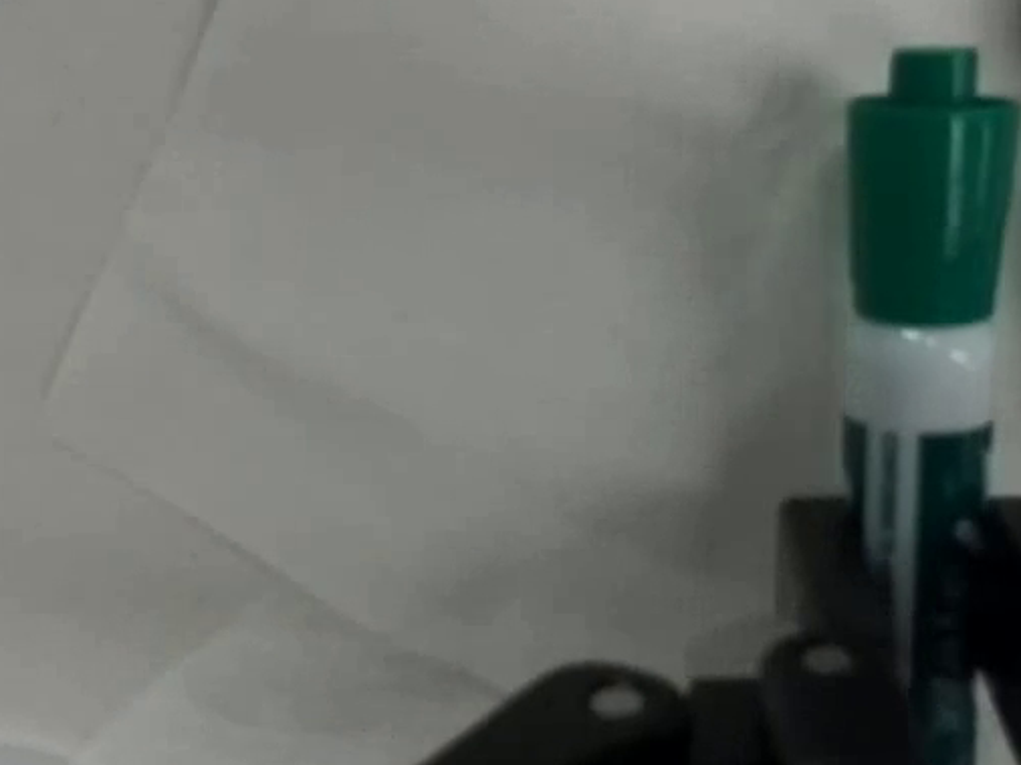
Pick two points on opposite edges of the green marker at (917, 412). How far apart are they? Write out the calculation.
Physical size ≈ 1.6 cm
Edge pixels: (843, 407), (990, 417)
Apparent size = √((990 - 843)² + (417 - 407)²) = 147 px
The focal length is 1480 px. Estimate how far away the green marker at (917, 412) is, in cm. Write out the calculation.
Depth = focal length × physical size / apparent size = 1480 × 1.6 / 147 = 16.1 cm
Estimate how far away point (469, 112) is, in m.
0.179
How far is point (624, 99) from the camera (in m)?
0.177
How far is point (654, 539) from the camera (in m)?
0.194
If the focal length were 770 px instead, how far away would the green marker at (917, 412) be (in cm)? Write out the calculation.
Depth = focal length × physical size / apparent size = 770 × 1.6 / 147 = 8.4 cm
